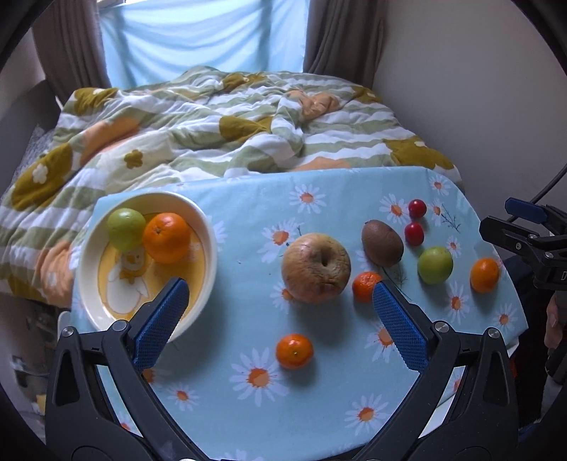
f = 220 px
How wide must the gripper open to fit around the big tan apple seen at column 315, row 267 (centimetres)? Maybe 6.9cm.
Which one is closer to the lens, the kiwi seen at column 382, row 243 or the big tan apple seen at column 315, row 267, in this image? Going with the big tan apple.
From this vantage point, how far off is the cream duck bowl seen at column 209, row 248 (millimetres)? Its depth is about 228mm.
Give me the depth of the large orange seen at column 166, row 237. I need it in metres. About 0.208m.
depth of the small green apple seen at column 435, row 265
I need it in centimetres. 22.3cm or so.
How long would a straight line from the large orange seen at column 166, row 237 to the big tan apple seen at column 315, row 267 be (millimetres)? That's roughly 154mm.
